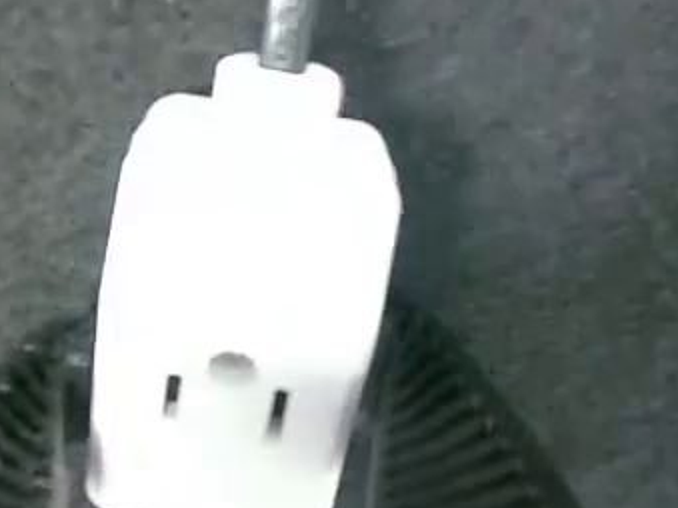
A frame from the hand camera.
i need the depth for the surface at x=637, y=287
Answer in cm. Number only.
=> 12.4
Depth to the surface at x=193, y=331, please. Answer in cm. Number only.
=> 9.9
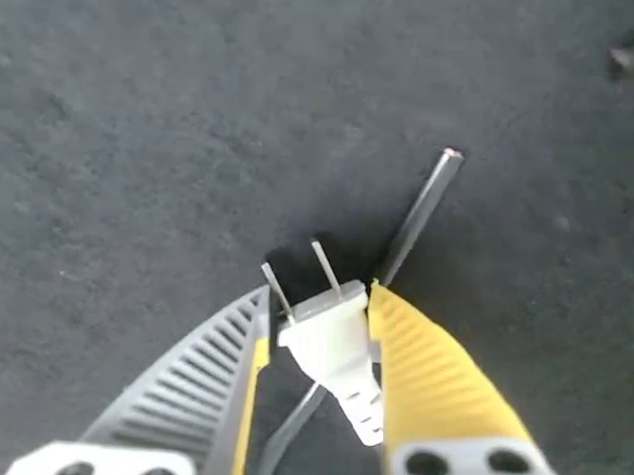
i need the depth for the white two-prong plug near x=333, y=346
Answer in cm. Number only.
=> 12.6
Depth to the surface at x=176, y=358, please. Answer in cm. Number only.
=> 9.9
